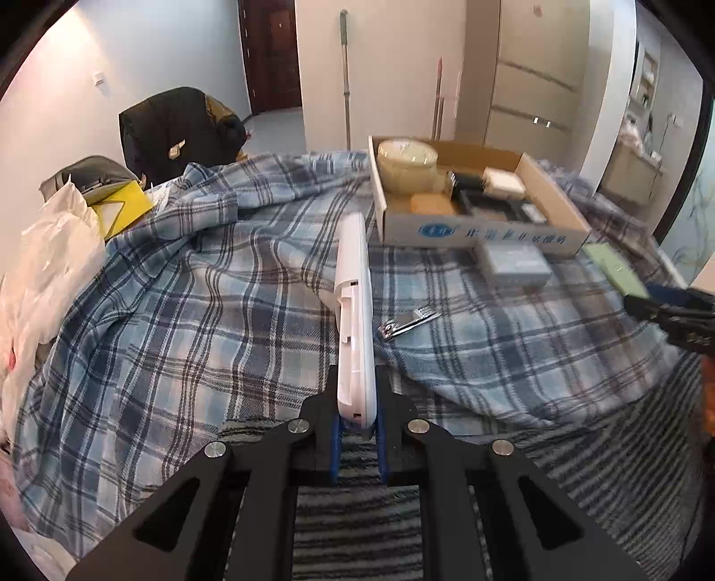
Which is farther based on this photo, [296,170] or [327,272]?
[296,170]

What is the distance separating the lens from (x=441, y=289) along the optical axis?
21.4 centimetres

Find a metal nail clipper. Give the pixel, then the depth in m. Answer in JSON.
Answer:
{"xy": [407, 322], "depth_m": 0.196}

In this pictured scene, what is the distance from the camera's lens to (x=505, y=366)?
0.17m

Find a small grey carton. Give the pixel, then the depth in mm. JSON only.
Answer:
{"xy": [514, 264], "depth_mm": 206}

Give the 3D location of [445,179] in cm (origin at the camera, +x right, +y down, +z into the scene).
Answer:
(11.2, -15.5, 31.1)

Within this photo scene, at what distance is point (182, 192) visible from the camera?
29.8 centimetres

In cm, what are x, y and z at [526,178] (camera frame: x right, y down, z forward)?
(24.9, -18.1, 31.8)

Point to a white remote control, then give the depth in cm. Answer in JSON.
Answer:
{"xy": [353, 304], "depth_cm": 11.6}

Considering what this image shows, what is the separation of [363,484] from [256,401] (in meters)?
0.09

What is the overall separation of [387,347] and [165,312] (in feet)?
0.63

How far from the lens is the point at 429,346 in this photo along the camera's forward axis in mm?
184

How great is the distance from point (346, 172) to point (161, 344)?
0.30 m

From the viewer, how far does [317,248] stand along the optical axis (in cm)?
24.6

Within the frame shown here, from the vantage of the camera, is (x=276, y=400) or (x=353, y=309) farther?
(x=276, y=400)

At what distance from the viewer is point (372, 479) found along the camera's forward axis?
4.42 inches

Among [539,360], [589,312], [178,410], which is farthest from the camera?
[589,312]

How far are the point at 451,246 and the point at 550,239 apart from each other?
114 millimetres

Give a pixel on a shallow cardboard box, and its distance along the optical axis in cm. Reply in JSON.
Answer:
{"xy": [483, 233], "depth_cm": 22.3}

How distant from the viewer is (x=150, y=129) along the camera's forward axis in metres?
0.82

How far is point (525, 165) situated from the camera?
313 mm
